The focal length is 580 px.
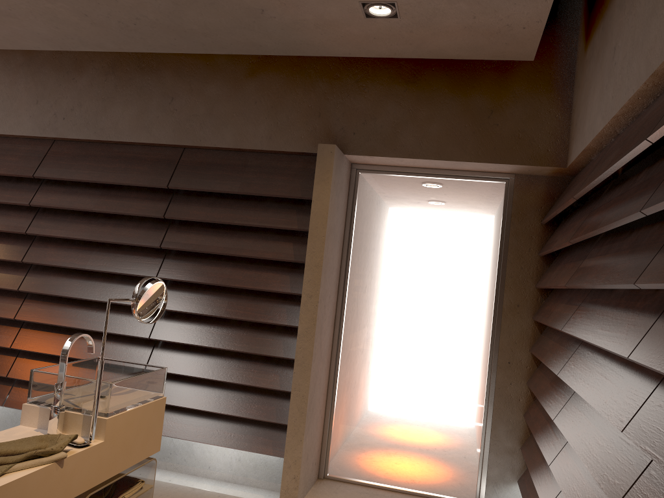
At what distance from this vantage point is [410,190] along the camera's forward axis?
363 cm

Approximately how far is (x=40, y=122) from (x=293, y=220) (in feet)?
6.40

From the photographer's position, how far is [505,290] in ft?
11.3

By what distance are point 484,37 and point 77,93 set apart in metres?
2.68

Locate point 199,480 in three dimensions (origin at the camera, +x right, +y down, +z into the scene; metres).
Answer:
(-0.82, 1.43, 3.55)

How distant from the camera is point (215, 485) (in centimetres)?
350

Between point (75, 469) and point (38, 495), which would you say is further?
point (75, 469)

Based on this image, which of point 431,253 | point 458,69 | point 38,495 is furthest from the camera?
point 431,253

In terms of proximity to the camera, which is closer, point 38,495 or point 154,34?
point 38,495

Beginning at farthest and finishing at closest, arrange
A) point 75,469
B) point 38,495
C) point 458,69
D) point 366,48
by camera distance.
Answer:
point 458,69 > point 366,48 > point 75,469 > point 38,495

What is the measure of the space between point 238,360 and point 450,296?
136 cm

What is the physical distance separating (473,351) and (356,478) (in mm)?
1078

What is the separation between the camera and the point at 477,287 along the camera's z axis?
3.50 metres

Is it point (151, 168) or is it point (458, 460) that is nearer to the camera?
point (458, 460)

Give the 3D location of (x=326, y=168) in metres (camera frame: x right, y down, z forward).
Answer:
(-0.03, -0.45, 3.20)

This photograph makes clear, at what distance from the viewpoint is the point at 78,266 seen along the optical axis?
3697 millimetres

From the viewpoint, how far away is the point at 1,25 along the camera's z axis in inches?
130

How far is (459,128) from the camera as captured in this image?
10.9 feet

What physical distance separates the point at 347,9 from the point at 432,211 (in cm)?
139

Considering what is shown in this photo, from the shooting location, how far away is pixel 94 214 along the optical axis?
380 cm

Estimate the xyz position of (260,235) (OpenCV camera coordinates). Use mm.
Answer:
(-435, -81, 3519)

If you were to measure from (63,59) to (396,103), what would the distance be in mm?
2304

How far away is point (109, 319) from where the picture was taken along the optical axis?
3.67 meters
